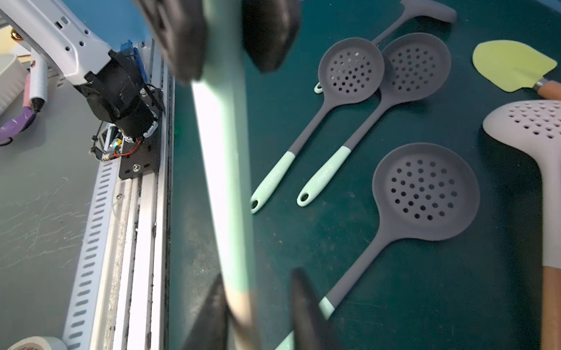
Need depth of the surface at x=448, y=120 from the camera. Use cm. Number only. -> 39.5
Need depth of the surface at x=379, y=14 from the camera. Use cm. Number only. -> 54.3
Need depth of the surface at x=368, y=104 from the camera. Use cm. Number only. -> 43.0
